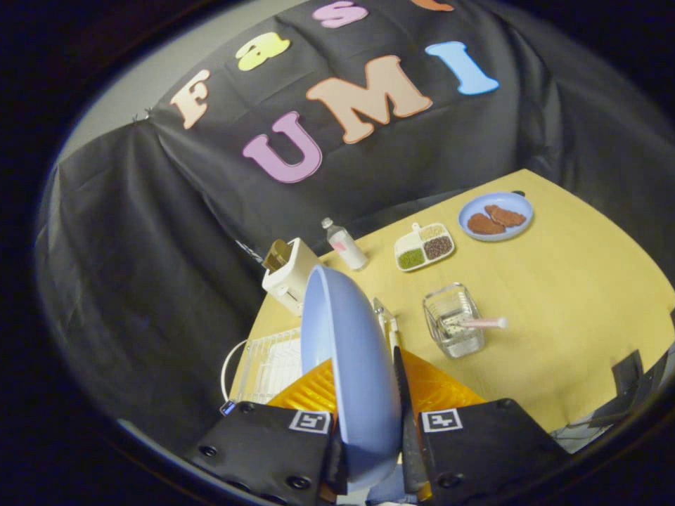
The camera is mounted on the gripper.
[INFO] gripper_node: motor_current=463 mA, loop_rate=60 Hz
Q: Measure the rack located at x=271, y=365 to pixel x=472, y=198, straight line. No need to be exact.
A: About 84 centimetres apart.
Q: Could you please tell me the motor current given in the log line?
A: 463 mA
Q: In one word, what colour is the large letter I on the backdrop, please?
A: Blue
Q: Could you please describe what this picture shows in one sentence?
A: A gripper with orange fingers holds a blue dish over a light wooden table set with a toaster, a bottle, a divided dish, a wire basket and a plate of brown food, in front of a black cloth with large colourful letters.
